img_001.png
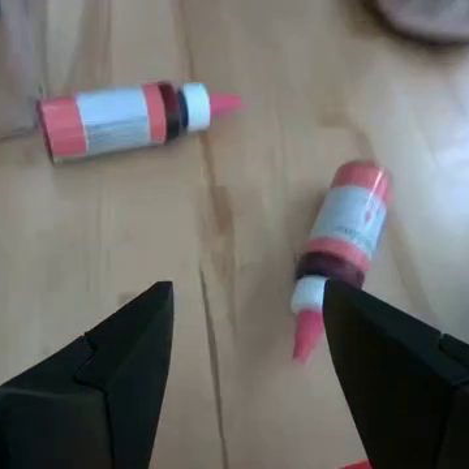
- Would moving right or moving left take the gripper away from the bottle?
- left
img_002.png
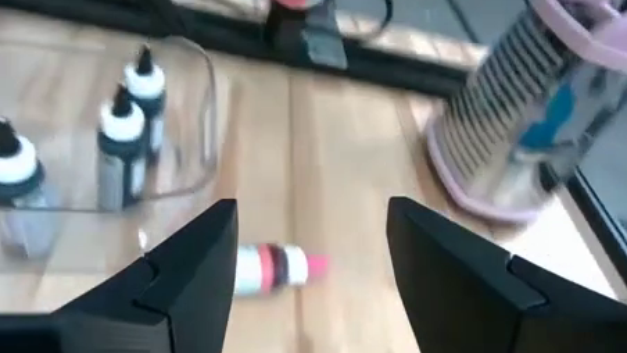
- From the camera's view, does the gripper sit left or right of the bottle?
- right
